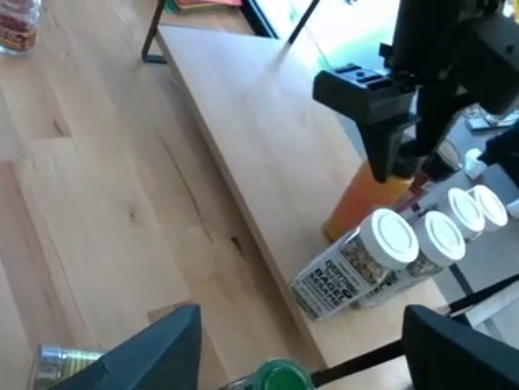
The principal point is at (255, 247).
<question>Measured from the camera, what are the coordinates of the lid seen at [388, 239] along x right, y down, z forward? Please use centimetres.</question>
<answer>(8.9, -0.6, 31.1)</answer>
